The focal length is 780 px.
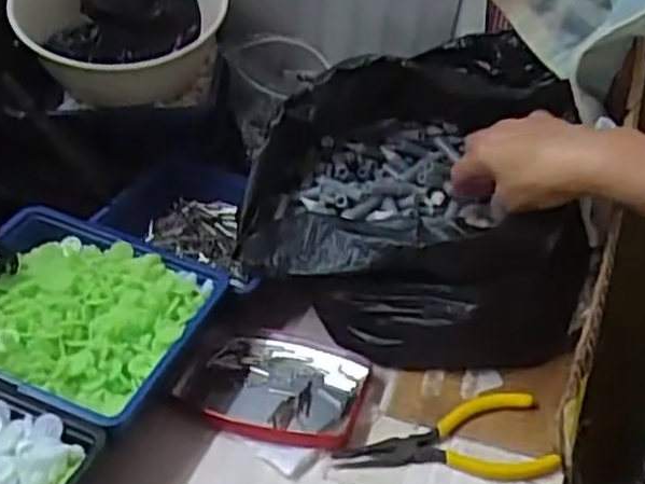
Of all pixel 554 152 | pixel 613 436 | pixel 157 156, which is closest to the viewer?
pixel 554 152

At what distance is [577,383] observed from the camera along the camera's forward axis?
1.592ft

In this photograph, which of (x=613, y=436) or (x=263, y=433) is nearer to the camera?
(x=263, y=433)

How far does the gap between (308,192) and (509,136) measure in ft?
0.521

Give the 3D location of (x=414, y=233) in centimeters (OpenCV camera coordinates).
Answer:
(5.7, -0.6, 49.3)

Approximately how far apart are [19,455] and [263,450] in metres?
0.140

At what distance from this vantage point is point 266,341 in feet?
1.805

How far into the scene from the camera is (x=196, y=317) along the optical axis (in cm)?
50.4

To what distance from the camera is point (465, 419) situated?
49.3 cm

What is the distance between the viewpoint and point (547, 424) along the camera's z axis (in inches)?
19.36

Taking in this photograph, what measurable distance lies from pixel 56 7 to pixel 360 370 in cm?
37.7

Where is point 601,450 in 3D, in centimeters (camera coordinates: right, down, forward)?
(24.0, 17.8, 69.5)

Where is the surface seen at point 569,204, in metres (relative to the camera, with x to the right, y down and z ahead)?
(0.152, -0.024, 0.489)

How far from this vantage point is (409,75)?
568mm

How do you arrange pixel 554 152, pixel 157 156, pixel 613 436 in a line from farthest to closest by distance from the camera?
pixel 613 436 → pixel 157 156 → pixel 554 152

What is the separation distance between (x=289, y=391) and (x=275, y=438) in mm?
47

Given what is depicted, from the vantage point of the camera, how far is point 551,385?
1.709 feet

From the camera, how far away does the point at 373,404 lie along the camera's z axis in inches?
19.91

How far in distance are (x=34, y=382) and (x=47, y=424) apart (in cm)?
4.3

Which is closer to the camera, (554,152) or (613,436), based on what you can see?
(554,152)

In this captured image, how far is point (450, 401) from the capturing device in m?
0.508

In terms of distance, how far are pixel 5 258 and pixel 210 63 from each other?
245mm

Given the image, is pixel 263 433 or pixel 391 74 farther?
pixel 391 74
